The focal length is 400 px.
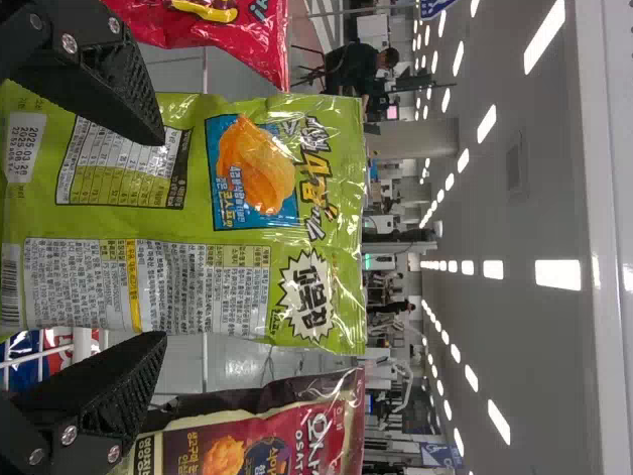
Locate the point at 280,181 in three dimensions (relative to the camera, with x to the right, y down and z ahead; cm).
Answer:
(-2.1, -3.3, 23.0)

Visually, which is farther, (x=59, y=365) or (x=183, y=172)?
(x=59, y=365)

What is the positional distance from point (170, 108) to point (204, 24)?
54 millimetres

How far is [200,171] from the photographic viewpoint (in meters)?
0.221

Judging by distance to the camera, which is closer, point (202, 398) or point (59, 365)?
point (202, 398)

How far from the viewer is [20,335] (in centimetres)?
25.5

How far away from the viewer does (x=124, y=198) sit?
21.1 cm

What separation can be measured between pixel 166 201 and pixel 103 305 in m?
0.066

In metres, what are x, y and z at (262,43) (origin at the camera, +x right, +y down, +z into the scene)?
(-0.036, -0.129, 0.262)

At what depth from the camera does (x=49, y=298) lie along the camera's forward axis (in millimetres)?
209

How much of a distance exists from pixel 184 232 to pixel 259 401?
109 mm

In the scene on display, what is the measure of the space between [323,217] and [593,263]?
0.160 meters

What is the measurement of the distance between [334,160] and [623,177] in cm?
17.0

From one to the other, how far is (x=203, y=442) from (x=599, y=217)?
0.839 ft

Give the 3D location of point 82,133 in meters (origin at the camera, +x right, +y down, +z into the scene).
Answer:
(-0.127, -0.057, 0.215)

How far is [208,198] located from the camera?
219 millimetres

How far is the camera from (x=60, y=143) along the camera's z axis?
21.2 centimetres

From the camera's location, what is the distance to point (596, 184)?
0.229 m

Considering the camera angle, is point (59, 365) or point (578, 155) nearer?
point (578, 155)

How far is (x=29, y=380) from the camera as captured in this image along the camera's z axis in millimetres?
259

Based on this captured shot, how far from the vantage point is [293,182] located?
233 millimetres
